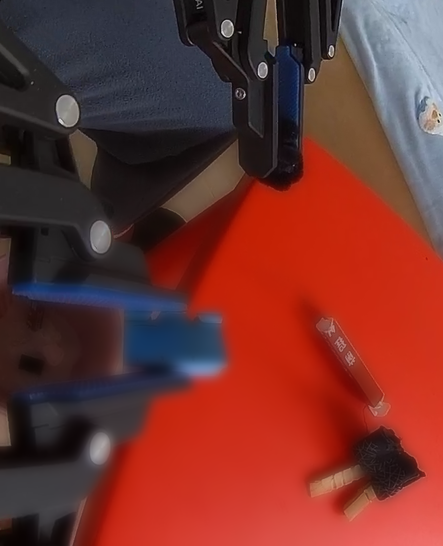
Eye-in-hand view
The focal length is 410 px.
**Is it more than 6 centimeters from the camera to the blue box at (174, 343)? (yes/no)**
Yes

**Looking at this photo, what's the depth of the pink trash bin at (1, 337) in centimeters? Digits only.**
58.4

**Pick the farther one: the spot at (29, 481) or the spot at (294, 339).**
spot at (294, 339)

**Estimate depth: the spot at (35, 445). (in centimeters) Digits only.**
6.8

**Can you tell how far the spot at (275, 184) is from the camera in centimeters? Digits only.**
18.9

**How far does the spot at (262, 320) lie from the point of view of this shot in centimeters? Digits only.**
28.3

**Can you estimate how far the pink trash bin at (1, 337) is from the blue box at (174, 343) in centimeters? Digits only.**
57.6

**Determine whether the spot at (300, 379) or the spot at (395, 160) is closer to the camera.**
spot at (300, 379)

